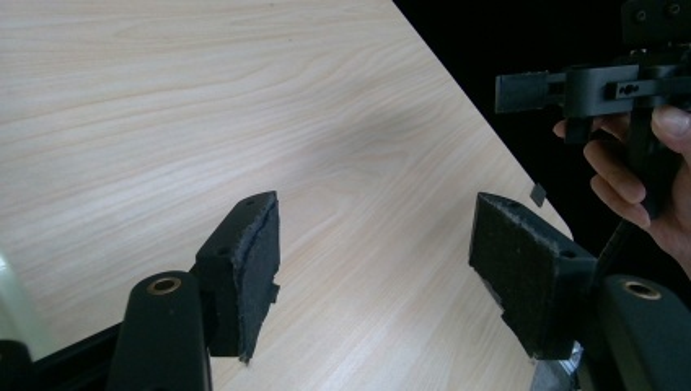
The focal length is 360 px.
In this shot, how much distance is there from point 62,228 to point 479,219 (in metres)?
0.199

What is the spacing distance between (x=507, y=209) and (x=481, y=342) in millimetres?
263

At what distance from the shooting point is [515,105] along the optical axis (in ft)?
0.759

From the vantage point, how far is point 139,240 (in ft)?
0.642

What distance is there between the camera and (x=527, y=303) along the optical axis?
0.246ft

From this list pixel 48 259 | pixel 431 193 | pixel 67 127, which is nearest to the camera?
pixel 48 259

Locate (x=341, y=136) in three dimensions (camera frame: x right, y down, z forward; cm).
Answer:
(-0.4, -5.5, 32.7)

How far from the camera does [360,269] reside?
27.0 centimetres

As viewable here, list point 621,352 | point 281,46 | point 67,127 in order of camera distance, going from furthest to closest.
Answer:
point 281,46 → point 67,127 → point 621,352

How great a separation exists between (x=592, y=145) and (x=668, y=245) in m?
0.087

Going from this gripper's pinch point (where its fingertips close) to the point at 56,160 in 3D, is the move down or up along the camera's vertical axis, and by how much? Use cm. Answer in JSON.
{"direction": "up", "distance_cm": 2.7}

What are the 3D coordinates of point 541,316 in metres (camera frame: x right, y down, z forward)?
(0.039, 0.024, 0.070)

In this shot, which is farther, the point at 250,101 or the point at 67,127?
the point at 250,101

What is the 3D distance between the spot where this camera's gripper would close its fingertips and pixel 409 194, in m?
0.234

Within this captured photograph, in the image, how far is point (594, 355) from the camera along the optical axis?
0.063 metres

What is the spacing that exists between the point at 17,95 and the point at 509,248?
0.257m

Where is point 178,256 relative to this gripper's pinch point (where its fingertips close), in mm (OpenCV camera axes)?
(-106, 28, 90)

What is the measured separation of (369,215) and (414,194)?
2.70 inches

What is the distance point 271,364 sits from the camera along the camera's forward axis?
204mm

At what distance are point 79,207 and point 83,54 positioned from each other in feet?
0.356

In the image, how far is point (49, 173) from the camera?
18.7 cm

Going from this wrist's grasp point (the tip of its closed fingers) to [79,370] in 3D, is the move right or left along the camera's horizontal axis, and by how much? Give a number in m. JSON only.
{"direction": "left", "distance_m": 0.054}

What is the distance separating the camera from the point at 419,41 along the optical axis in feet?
1.675

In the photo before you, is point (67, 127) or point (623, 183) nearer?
point (67, 127)

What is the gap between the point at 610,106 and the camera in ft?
0.586

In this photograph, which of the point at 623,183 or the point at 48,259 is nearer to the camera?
the point at 48,259

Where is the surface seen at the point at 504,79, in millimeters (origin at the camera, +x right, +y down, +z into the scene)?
(102, -75, 227)
